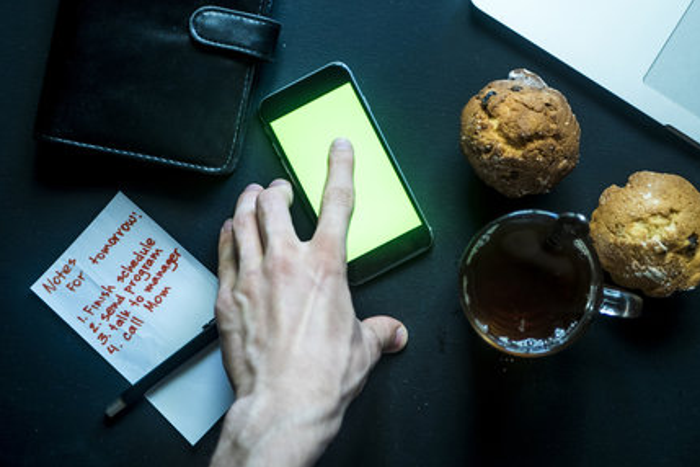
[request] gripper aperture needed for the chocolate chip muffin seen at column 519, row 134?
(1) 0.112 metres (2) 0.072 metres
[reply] 2
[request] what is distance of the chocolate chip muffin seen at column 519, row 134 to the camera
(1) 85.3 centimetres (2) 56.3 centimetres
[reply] 2
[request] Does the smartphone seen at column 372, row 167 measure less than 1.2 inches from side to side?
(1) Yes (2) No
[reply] 2
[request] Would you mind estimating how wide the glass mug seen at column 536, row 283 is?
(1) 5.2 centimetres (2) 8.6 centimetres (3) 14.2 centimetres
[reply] 2
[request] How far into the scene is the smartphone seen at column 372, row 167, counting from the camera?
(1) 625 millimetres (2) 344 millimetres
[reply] 1
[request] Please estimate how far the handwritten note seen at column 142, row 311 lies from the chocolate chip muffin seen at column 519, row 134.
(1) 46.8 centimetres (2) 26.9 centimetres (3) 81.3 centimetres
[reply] 2
